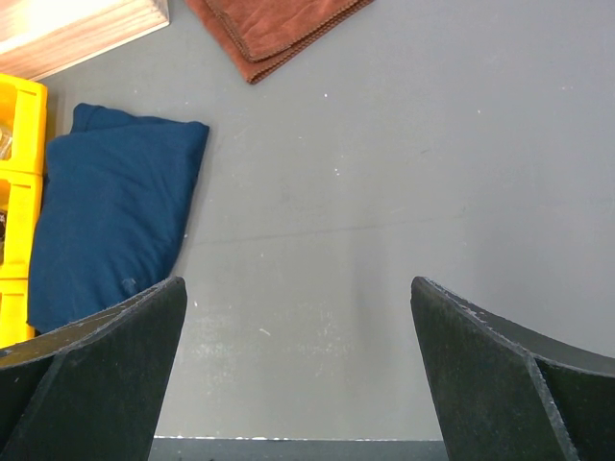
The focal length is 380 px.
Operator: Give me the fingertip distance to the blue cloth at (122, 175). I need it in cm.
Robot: 31.7
